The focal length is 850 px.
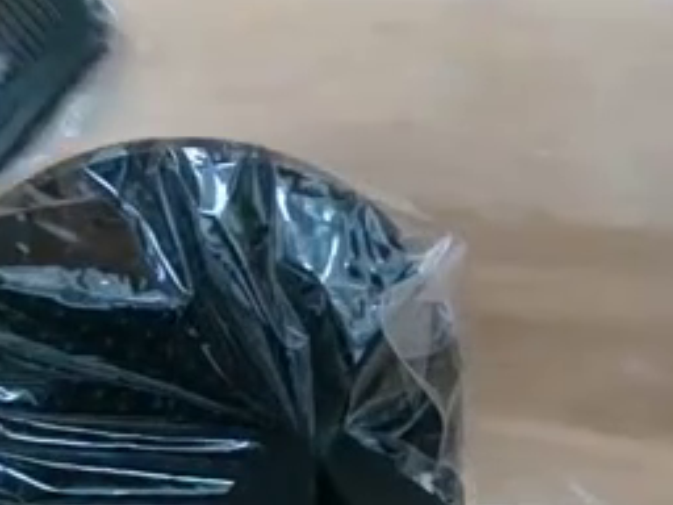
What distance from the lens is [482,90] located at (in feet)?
0.487

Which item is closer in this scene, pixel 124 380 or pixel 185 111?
pixel 124 380

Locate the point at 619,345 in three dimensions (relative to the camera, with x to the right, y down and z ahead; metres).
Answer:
(0.048, 0.016, 0.151)

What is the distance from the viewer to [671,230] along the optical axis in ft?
0.483

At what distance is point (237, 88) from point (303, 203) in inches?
1.68

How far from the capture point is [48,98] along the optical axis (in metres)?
0.156

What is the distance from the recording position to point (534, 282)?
15.1cm

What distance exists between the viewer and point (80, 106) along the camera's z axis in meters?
0.157

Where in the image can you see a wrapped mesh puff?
(172, 382)

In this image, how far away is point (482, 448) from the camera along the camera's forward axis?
15.7cm

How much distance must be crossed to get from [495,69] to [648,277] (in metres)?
0.043

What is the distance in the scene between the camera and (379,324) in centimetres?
11.9

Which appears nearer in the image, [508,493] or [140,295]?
[140,295]

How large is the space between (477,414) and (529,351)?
0.015 metres

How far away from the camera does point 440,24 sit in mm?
148

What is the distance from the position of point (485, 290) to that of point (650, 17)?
0.051 meters

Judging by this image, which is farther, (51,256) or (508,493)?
(508,493)

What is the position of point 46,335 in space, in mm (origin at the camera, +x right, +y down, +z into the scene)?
(-41, 12, 114)
